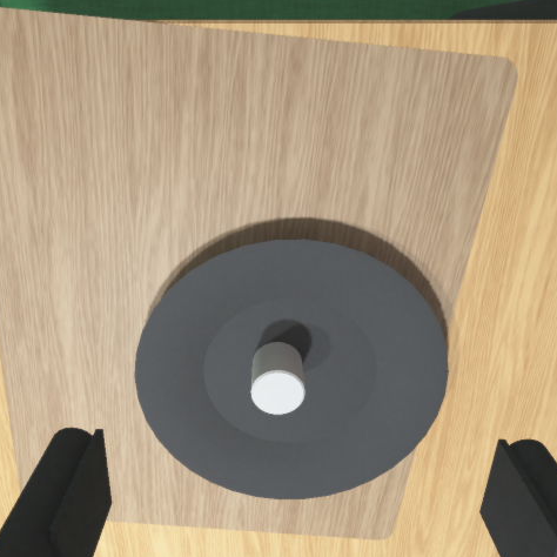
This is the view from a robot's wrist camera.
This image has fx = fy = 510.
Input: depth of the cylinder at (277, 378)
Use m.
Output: I'd say 0.332m.
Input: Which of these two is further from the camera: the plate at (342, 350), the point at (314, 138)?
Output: That would be the plate at (342, 350).
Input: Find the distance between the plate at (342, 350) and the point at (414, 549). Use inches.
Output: The distance is about 8.8in.
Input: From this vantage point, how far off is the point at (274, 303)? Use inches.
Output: The depth is 13.8in.
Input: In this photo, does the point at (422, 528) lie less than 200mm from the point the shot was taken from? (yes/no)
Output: no
